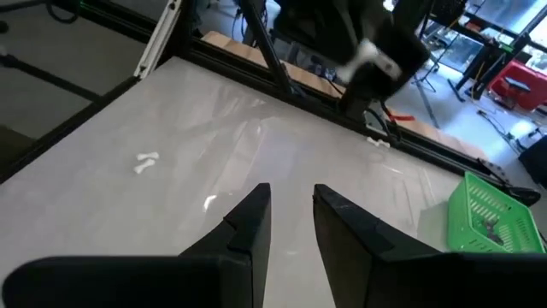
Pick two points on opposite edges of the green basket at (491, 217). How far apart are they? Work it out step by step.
Physical span ≈ 13.0 cm
Edges: (447, 211), (531, 213)
Apparent span = √((531 - 447)² + (213 - 211)²) = 84 px
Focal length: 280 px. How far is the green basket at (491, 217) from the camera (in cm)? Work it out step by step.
Depth = focal length · physical span / apparent span = 280 · 13.0 / 84 = 43.3 cm
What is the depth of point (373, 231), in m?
0.069
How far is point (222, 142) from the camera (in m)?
0.406
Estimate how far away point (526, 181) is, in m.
2.595
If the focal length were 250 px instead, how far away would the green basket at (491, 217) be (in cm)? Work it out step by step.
Depth = focal length · physical span / apparent span = 250 · 13.0 / 84 = 38.7 cm
